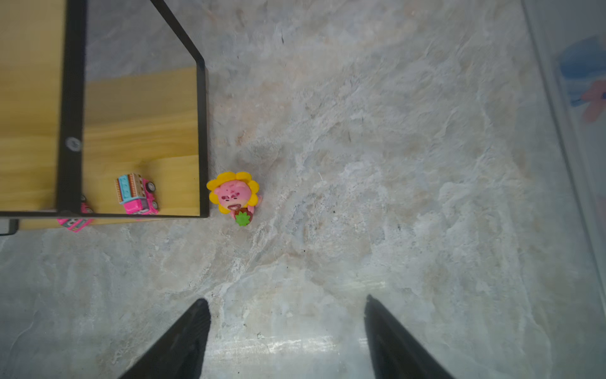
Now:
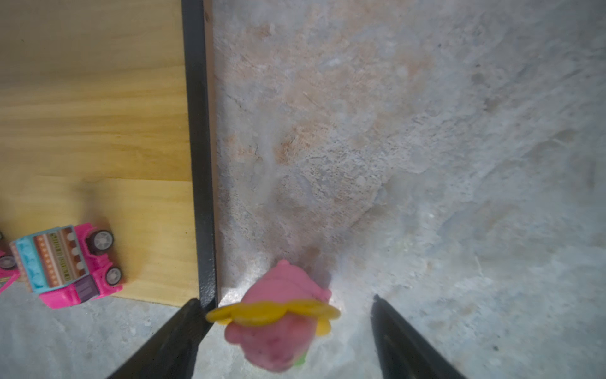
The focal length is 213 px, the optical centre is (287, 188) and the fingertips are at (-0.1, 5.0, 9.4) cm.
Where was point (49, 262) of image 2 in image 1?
[133, 185]
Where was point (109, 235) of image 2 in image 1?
[153, 186]
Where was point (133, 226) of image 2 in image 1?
[166, 180]
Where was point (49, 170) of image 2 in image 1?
[123, 159]
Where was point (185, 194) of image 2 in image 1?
[194, 160]
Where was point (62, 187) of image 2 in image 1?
[129, 166]
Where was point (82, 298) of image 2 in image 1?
[142, 207]
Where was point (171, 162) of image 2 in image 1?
[189, 147]
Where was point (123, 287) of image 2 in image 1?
[157, 214]
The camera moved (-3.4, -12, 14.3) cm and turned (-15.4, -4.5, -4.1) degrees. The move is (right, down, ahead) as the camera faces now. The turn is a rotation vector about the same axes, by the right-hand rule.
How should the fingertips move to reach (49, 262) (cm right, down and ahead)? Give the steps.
Same point in image 1: (133, 185)
Lens distortion: small
With the camera's turn undone = (133, 185) rotated by (15.4, 4.5, 4.1) degrees = (153, 117)
Parallax in y = 117 - 262 = -145 px
Pixels from centre = 117 - 188 = -71 px
Depth = (focal length * move down - pixels from centre * move ahead) / parallax = (213 * (-12) - (-71) * 14.3) / (-145) = (-2556 - (-1015.3)) / (-145) = -1540.7 / (-145) = 10.6 cm
Right of the camera ~ -11.8 cm
Down from the camera ~ 3.4 cm
From the fingertips = (right, down, depth) - fingertips = (-11.8, 3.4, 10.6) - (-0.1, 5.0, 9.4) = (-11.7, -1.6, 1.2) cm
If I closed now, would that point be between the fingertips? no
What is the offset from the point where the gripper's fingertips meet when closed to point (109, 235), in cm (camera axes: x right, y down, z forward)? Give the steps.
Same point in image 1: (153, 186)
Lens distortion: small
With the camera's turn undone = (153, 186) rotated by (15.4, 4.5, 4.1) degrees = (173, 119)
Parallax in y = 119 - 235 = -116 px
Pixels from centre = 119 - 188 = -69 px
Depth = (focal length * move down - pixels from centre * move ahead) / parallax = (213 * (-12) - (-69) * 14.3) / (-116) = (-2556 - (-986.7)) / (-116) = -1569.3 / (-116) = 13.5 cm
Right of the camera ~ -11.2 cm
Down from the camera ~ 2.8 cm
From the fingertips = (right, down, depth) - fingertips = (-11.2, 2.8, 13.5) - (-0.1, 5.0, 9.4) = (-11.1, -2.2, 4.1) cm
If I closed now, would that point be between the fingertips? no
